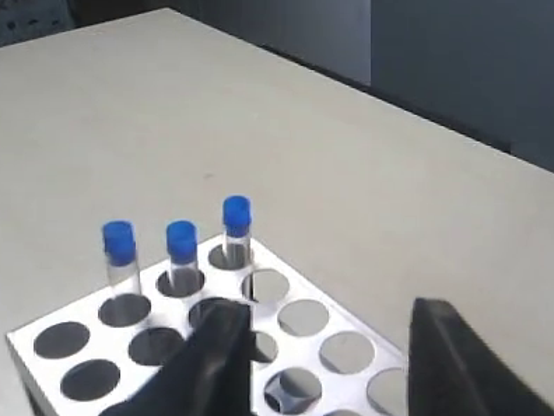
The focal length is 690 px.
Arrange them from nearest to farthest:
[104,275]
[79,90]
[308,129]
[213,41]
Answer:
[104,275], [308,129], [79,90], [213,41]

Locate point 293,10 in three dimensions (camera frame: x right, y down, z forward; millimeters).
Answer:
(30, -373, 1286)

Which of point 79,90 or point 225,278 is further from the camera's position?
point 79,90

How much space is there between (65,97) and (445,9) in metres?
0.538

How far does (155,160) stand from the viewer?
0.572 metres

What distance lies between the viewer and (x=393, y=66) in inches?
43.22

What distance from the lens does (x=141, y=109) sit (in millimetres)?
657

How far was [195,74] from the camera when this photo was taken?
722 mm

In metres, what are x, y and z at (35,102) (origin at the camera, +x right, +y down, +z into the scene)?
(-0.230, -0.102, 0.683)

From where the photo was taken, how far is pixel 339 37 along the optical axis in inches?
46.97

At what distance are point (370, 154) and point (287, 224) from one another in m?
0.116

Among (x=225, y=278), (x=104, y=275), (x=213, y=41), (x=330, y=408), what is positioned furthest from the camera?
(x=213, y=41)

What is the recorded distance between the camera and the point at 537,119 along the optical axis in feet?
2.890

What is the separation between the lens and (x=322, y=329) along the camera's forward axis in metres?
0.279

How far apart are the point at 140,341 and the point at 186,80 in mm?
472

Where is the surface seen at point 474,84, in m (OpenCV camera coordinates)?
(0.281, -0.175, 0.955)

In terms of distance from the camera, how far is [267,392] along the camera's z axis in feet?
0.832

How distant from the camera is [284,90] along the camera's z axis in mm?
675

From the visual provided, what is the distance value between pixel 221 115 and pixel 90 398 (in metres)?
0.410

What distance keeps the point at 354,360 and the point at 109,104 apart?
473mm

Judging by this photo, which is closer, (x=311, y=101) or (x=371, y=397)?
(x=371, y=397)

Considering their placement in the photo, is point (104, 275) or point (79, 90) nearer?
point (104, 275)

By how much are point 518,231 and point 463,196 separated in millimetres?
53
